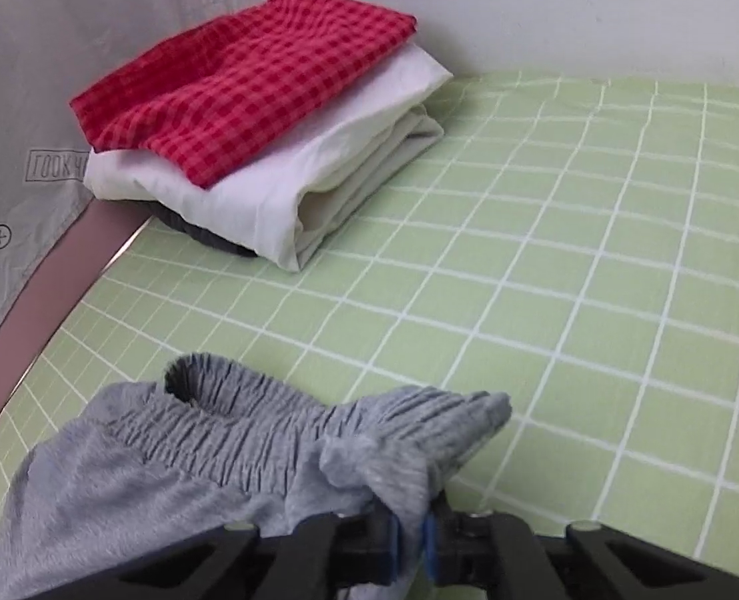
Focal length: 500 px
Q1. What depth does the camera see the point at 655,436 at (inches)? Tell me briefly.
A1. 7.2 inches or so.

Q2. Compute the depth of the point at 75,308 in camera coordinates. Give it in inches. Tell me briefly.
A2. 19.8 inches or so.

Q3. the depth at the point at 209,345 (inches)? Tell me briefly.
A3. Estimated at 13.5 inches.

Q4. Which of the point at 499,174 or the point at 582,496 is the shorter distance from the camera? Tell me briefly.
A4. The point at 582,496.

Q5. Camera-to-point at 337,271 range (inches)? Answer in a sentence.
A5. The camera is 13.4 inches from the point at 337,271.

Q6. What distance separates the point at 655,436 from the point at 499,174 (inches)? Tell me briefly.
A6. Around 8.9 inches.

